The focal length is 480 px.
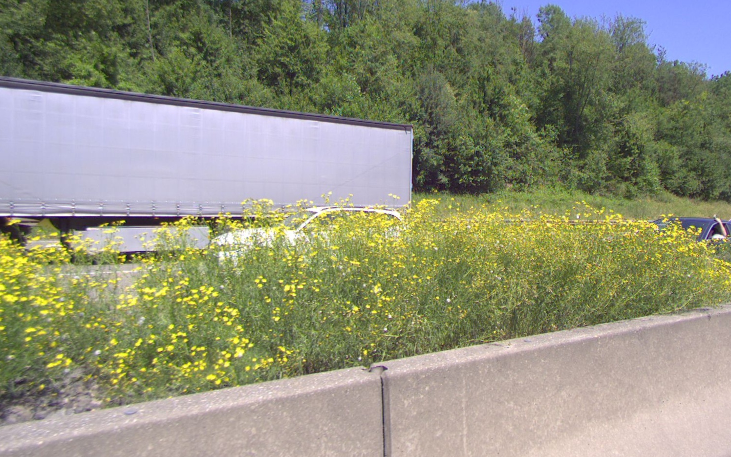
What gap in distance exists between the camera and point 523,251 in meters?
2.95

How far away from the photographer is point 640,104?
55.3m

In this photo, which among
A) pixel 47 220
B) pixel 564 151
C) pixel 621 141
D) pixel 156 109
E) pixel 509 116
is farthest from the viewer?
pixel 621 141

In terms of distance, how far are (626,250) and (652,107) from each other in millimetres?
73150

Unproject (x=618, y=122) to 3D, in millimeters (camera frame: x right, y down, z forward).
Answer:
(30814, -12384, 57065)

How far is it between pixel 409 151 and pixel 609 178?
1570 inches

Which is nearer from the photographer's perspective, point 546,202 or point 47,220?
point 47,220

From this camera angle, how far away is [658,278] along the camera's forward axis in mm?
3131

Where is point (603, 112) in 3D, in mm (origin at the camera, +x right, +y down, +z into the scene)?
(24489, -11436, 48171)

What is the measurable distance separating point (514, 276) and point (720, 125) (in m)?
88.6

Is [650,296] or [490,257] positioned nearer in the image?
[490,257]

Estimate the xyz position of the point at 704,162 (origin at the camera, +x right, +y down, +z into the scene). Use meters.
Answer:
(42.55, -7.94, 58.69)

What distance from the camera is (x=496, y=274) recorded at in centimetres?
276

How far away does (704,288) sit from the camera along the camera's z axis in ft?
10.3

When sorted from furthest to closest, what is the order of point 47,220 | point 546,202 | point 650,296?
point 546,202 → point 47,220 → point 650,296

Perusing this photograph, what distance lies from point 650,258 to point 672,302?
312mm

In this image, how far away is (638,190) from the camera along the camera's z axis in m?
49.5

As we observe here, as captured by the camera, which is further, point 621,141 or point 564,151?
point 621,141

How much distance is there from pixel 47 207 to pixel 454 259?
36.4 feet

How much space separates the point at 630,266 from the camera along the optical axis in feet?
10.3

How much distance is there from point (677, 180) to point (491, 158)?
1394 inches

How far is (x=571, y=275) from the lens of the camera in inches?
120

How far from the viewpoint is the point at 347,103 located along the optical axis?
3119 centimetres
